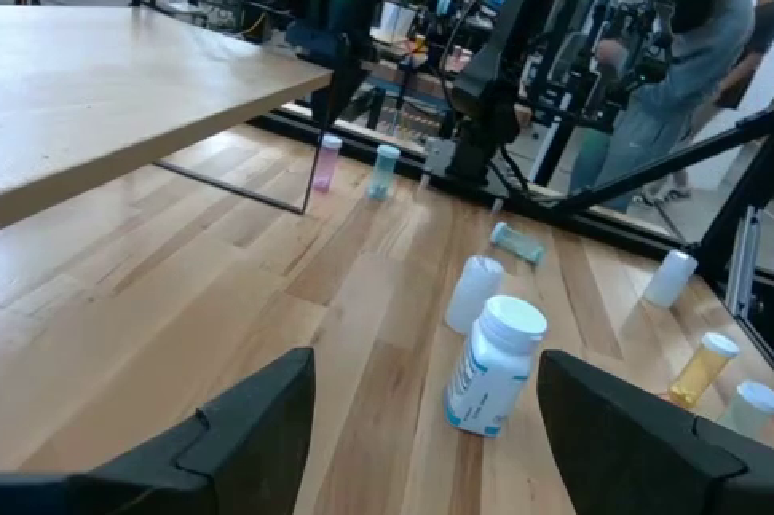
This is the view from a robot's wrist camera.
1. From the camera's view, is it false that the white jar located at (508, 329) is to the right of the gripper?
no
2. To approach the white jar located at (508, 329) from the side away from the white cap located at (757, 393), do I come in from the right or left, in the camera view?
left
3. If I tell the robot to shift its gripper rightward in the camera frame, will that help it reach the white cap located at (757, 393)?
yes
